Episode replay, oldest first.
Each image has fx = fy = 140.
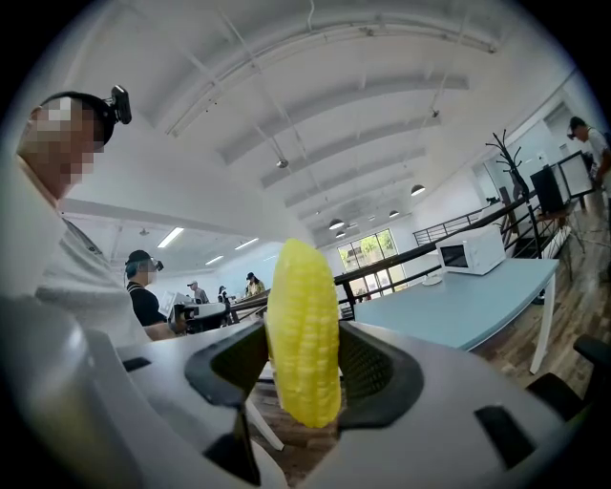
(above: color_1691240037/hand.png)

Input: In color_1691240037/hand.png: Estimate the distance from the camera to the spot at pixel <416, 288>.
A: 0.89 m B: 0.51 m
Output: A
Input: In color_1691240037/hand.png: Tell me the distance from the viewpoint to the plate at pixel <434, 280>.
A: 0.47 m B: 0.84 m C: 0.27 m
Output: B
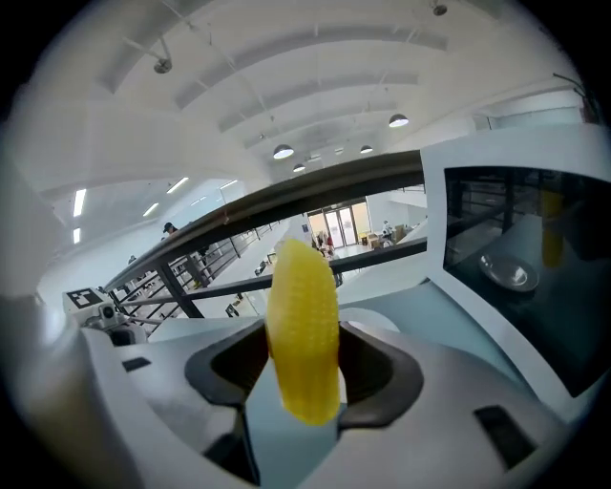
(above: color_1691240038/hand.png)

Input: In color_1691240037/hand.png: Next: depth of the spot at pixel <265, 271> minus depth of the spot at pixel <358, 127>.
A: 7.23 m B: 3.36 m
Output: B
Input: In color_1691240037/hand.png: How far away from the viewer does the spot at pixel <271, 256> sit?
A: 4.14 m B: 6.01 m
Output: B
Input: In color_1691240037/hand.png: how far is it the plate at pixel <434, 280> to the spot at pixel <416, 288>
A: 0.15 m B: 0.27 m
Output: A
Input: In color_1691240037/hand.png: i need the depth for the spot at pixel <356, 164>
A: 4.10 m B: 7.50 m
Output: A
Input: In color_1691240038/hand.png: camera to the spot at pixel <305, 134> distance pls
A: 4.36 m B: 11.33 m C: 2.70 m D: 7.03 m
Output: A
